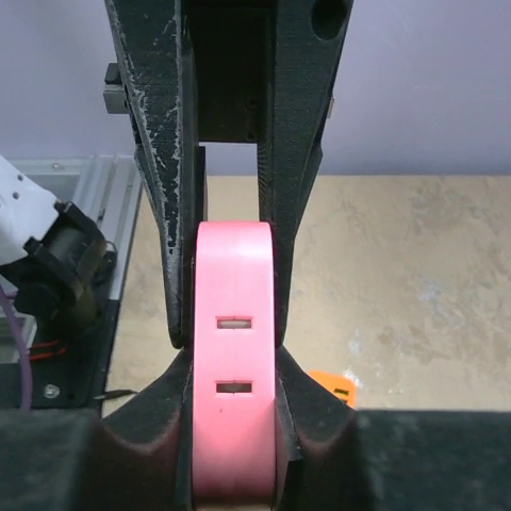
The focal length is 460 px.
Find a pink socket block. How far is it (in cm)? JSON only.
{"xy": [233, 405], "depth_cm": 9.4}
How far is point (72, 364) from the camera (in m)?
0.470
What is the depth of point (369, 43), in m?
0.573
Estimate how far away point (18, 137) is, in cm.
66.9
